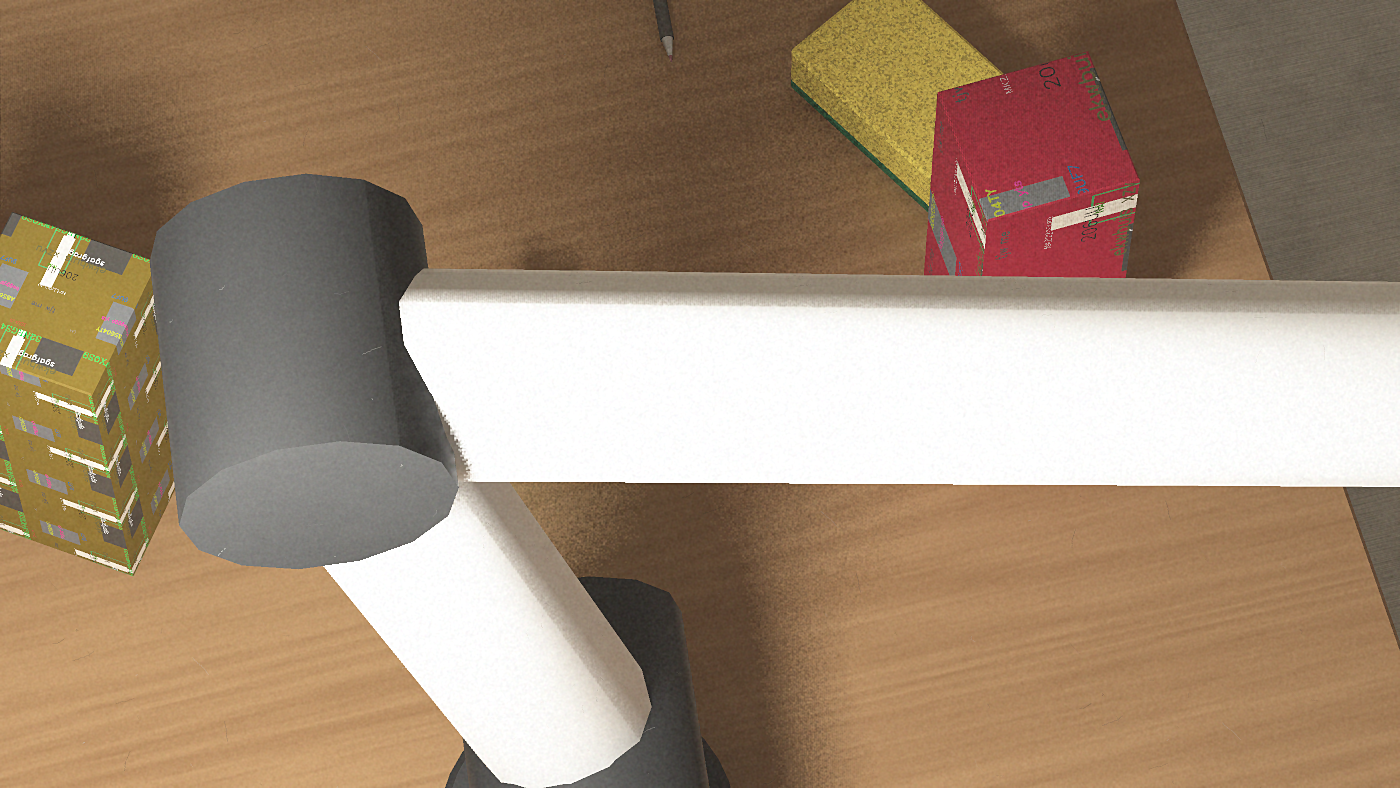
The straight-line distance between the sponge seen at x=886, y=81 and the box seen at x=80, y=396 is 0.47 m.
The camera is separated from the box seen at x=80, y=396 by 2.36 m.
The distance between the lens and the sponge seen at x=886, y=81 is 2.61 m.
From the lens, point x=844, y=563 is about 2.53 m away.
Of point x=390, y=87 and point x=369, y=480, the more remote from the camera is point x=390, y=87.
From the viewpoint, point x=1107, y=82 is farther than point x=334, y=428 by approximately 0.72 m.
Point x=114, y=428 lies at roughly 2.41 m from the camera.
